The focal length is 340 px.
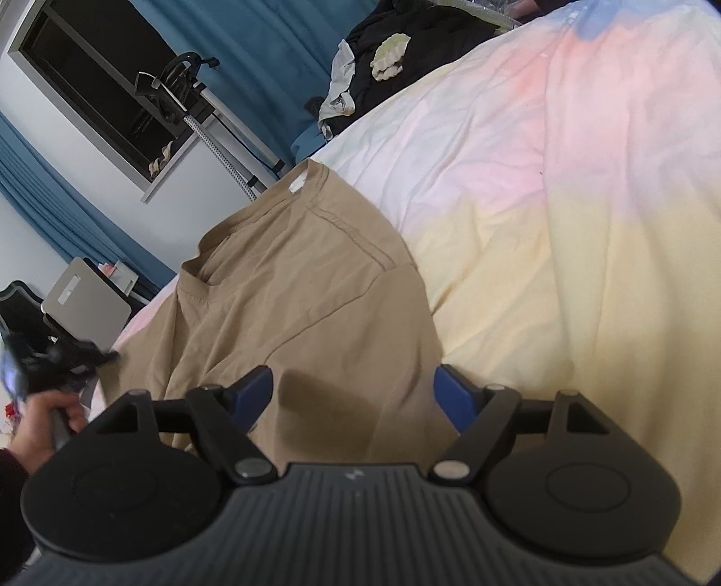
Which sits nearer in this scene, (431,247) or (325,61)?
(431,247)

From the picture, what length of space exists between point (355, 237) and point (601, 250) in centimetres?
16.9

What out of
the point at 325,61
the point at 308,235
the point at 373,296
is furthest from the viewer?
the point at 325,61

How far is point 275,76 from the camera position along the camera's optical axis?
113.7cm

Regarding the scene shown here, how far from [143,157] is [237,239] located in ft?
5.23

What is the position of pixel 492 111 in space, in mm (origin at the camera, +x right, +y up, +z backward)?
(124, 161, -250)

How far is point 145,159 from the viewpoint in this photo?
145.1cm

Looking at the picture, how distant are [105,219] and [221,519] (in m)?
2.01

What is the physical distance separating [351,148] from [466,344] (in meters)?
0.31

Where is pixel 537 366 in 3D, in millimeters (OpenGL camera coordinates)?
(77, -31, -122)

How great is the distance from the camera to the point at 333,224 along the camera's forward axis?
27.8 centimetres

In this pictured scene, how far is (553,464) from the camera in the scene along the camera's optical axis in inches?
2.03

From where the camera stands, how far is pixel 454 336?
16.1 centimetres

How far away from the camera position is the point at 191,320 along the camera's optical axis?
314 millimetres

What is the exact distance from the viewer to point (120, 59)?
1.03 meters

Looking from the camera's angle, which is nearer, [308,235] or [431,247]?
[431,247]

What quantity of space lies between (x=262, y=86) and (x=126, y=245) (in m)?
1.13

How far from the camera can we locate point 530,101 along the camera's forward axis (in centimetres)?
22.5

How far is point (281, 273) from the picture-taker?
27.7cm

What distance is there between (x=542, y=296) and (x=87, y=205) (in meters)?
2.03

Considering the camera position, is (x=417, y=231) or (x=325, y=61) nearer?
(x=417, y=231)

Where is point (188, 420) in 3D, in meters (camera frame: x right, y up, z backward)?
(-0.045, -0.035, -0.079)

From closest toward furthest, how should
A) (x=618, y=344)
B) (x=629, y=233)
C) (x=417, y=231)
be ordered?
(x=618, y=344), (x=629, y=233), (x=417, y=231)
